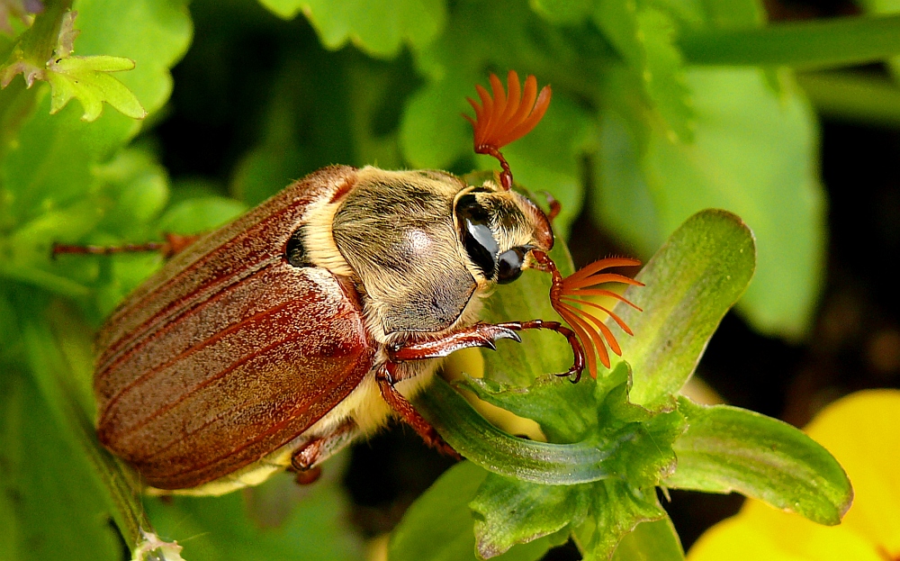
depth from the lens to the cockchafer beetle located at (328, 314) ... 7 cm
